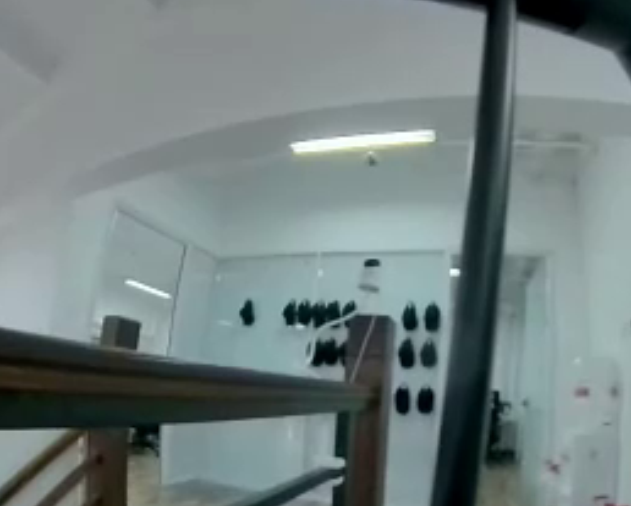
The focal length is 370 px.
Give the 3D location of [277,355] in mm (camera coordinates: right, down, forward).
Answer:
(-399, 990, 3630)

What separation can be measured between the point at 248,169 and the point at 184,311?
1654 millimetres

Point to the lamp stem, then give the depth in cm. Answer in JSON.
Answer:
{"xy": [475, 306], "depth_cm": 9.2}

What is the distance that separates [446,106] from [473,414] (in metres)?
1.69

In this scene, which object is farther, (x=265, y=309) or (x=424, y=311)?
(x=265, y=309)

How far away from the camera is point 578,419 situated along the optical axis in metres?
1.69

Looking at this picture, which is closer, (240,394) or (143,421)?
(143,421)

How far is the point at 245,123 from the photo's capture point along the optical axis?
6.279 ft

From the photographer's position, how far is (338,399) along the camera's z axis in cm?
89.9

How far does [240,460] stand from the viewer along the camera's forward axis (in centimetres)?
328.5

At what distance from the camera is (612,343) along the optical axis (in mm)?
1866

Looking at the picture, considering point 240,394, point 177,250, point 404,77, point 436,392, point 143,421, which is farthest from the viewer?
point 177,250

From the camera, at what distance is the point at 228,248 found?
13.982 ft

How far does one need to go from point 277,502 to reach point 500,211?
30.86 inches

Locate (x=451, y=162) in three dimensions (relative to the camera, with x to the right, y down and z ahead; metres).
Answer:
(1.309, -0.959, 3.637)

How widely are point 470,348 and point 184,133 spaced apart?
224.1 cm

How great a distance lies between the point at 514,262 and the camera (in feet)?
10.88

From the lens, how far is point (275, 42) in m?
2.12
